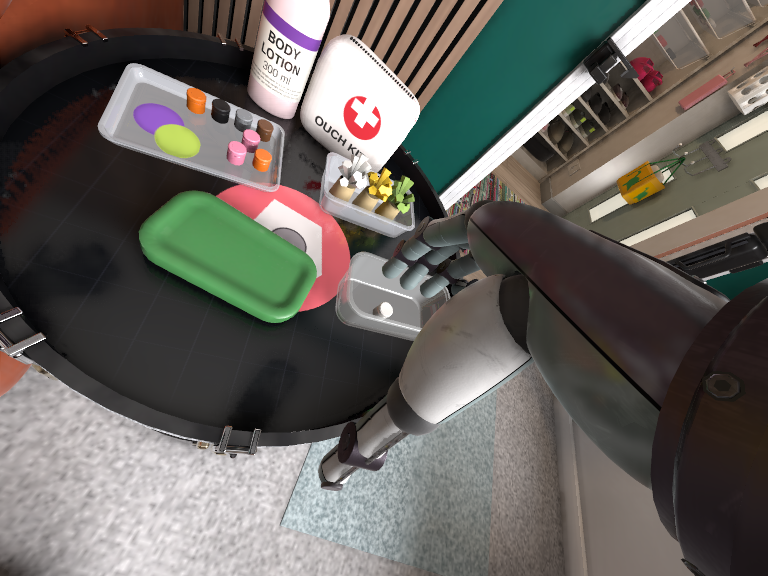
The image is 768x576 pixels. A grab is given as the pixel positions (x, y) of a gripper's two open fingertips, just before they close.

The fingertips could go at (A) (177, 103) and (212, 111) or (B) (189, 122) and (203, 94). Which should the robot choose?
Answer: B

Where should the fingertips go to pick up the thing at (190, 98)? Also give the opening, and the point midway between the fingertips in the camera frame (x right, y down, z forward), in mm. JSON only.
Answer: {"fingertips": [[176, 111], [208, 100]], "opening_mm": 52, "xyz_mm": [-250, -239, 386]}

